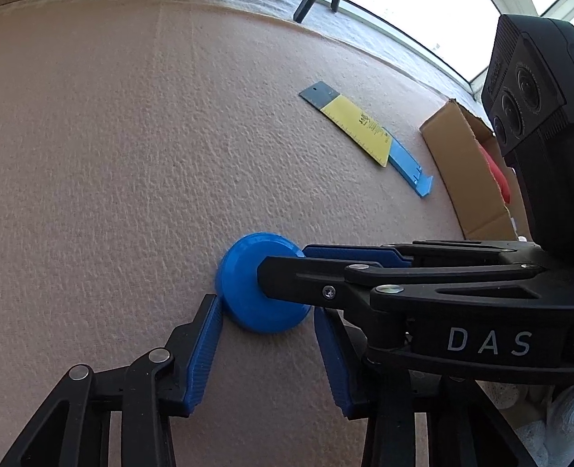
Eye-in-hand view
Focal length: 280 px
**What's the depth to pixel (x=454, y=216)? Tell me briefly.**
Roughly 0.273 meters.

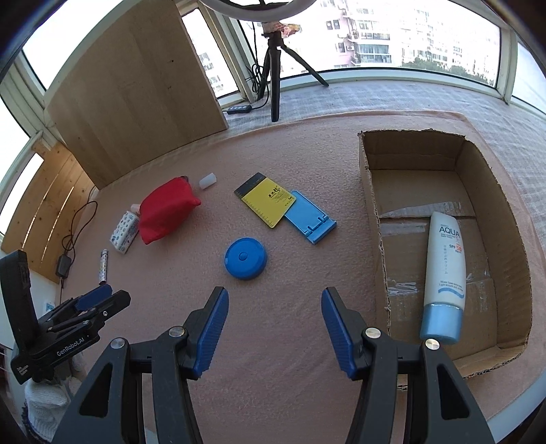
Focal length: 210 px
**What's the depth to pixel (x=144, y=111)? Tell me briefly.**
Roughly 0.366 meters.

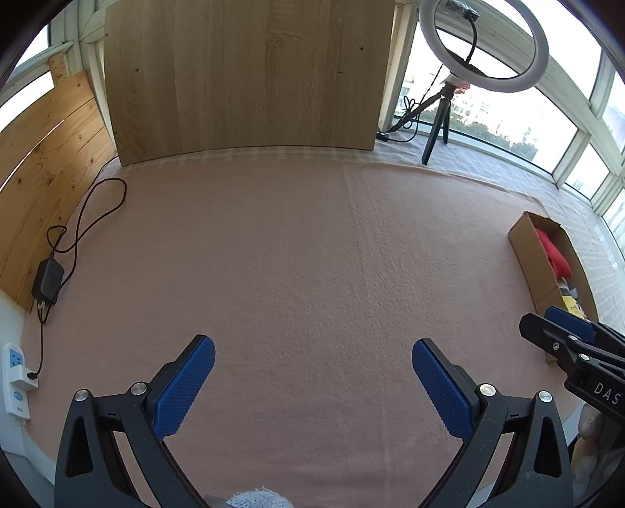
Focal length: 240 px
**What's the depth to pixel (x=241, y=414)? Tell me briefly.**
Roughly 0.183 meters.

